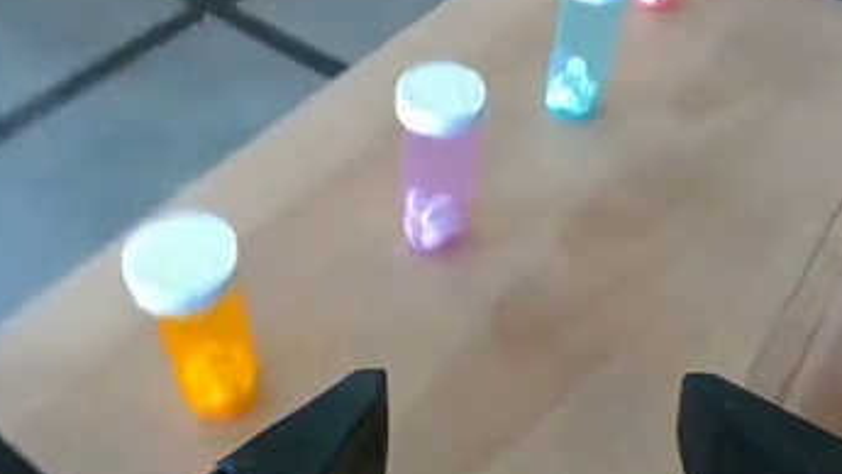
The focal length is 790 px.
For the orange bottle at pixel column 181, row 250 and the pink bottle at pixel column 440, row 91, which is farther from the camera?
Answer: the pink bottle
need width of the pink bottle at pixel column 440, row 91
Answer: 2.2 centimetres
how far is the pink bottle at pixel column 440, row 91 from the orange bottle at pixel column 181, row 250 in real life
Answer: 8.8 centimetres
